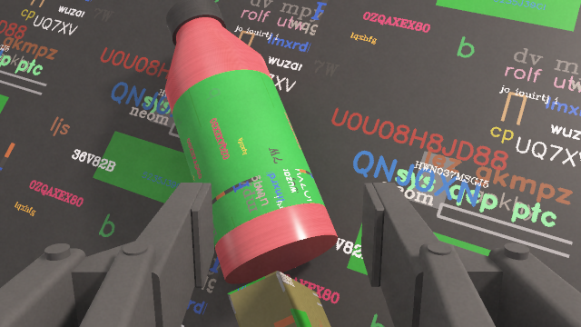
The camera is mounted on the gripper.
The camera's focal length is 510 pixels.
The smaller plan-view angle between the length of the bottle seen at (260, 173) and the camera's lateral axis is 69 deg.
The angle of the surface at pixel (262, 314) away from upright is 90 deg.
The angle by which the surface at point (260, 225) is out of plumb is 88 deg.
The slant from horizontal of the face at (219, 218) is 38 deg.
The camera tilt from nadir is 22 deg.
